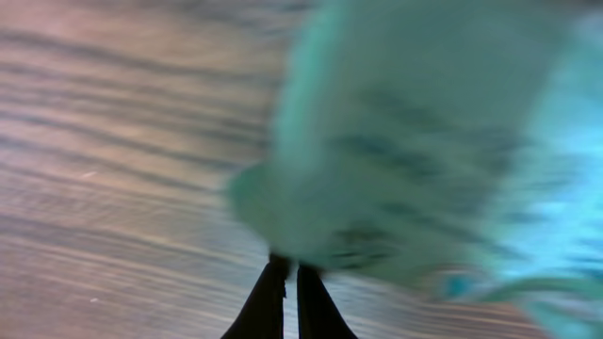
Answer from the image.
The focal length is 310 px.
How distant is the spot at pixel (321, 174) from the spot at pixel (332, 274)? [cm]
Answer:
The distance is about 3.7 centimetres.
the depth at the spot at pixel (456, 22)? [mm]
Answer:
The depth is 53 millimetres.
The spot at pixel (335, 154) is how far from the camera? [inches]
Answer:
Estimated at 2.8 inches.
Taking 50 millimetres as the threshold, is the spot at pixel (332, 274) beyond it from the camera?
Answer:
Yes.
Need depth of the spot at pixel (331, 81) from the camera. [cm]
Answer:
Estimated at 6.2 centimetres.
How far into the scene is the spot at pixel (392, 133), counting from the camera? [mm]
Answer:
Looks like 66 millimetres.
